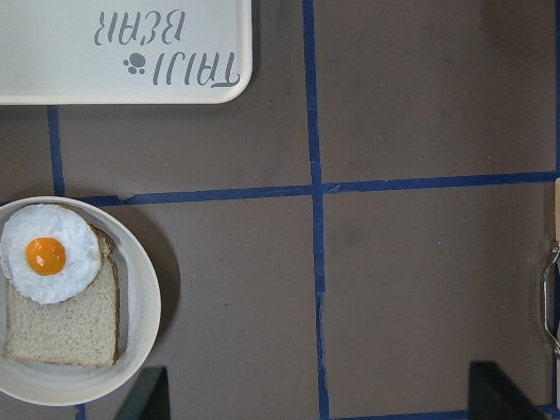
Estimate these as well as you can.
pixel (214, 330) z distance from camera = 19.5 inches
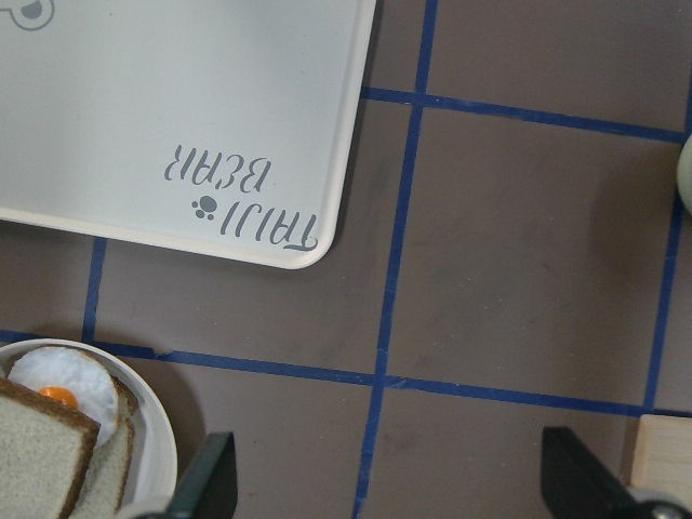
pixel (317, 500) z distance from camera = 16.9 inches
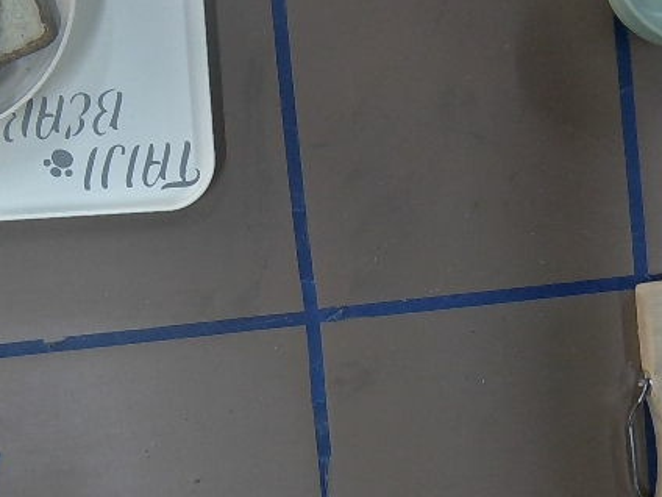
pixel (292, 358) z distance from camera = 20.4 inches
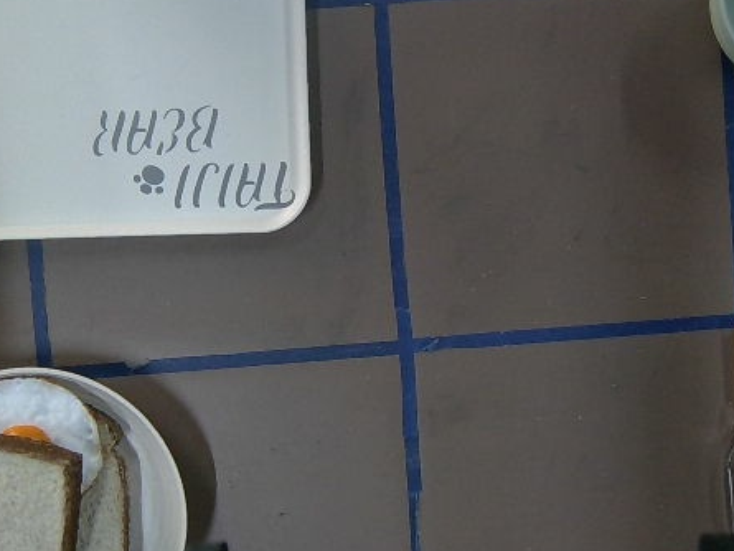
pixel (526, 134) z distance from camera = 20.7 inches
